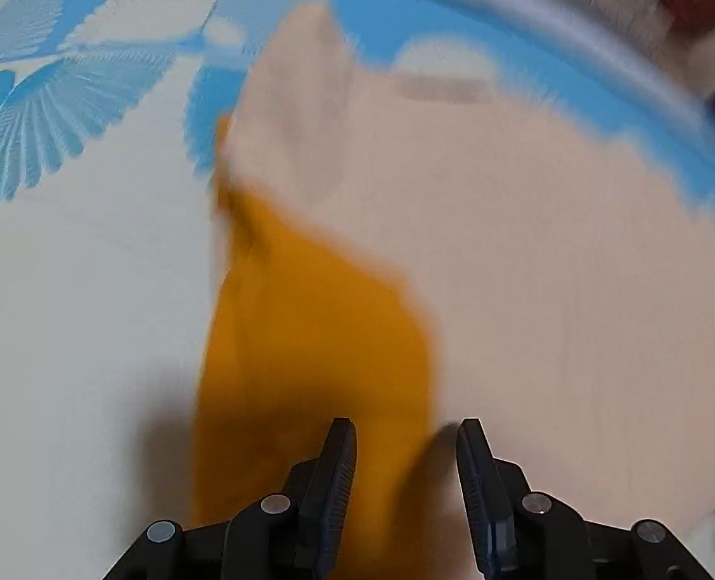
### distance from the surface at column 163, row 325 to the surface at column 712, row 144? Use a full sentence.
The 3D distance between the surface at column 163, row 325 and the surface at column 712, row 144 comes to 1269 mm.

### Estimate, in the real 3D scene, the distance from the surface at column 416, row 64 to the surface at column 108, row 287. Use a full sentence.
The 3D distance between the surface at column 416, row 64 and the surface at column 108, row 287 comes to 313 mm.

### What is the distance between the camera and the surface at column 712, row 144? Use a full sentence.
The surface at column 712, row 144 sits 699 mm from the camera.

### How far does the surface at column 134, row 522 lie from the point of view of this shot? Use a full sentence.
In this image, the depth of the surface at column 134, row 522 is roughly 148 mm.

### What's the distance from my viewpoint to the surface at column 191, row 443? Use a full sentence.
The distance between the lens and the surface at column 191, row 443 is 172 mm.

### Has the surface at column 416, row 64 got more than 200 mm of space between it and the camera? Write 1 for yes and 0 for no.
1

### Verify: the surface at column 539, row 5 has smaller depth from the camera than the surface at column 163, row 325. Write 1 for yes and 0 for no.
0

